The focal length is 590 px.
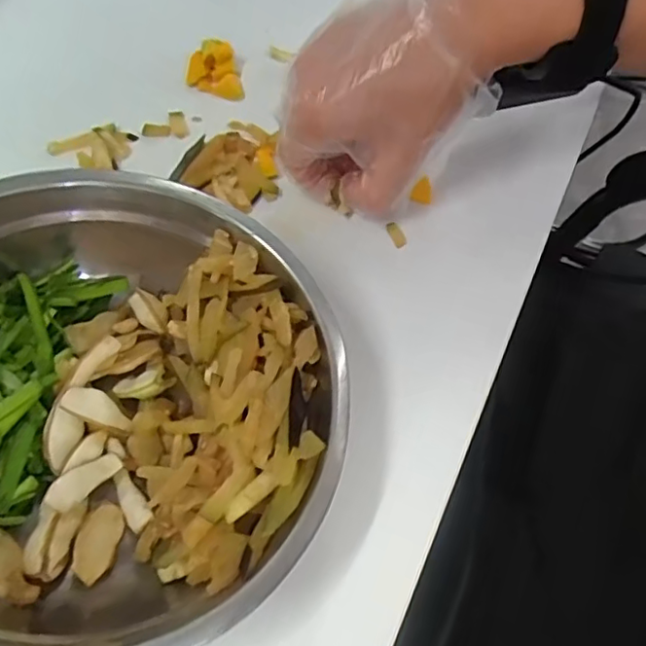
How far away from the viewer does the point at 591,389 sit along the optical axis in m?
0.445

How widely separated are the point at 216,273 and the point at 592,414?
1.051 feet

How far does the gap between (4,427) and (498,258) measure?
10.35 inches

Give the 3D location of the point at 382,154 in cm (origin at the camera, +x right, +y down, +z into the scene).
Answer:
(3.1, -8.7, 30.2)

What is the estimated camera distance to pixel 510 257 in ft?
1.103

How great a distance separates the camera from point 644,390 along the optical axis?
43.7cm

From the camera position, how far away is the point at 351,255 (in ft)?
1.098

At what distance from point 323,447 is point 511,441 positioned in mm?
261

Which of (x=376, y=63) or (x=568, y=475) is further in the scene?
(x=568, y=475)

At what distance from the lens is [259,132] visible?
378mm

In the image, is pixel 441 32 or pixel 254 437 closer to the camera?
pixel 254 437

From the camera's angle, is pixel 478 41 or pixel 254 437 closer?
pixel 254 437

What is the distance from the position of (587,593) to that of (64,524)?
352mm

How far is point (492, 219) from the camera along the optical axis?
13.64 inches

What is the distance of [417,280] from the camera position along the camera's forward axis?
32.5 cm

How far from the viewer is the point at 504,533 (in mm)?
434

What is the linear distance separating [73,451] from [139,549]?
51 mm

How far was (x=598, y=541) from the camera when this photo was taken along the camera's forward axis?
424mm

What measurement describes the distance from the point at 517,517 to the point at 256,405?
0.923 ft

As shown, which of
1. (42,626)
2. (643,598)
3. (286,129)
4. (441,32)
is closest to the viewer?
(42,626)

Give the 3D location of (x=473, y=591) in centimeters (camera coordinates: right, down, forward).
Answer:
(10.7, 19.1, 41.9)

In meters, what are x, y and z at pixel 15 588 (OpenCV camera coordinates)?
(-0.116, 0.100, 0.222)

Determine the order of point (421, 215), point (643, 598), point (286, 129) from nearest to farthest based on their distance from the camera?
point (286, 129) < point (421, 215) < point (643, 598)
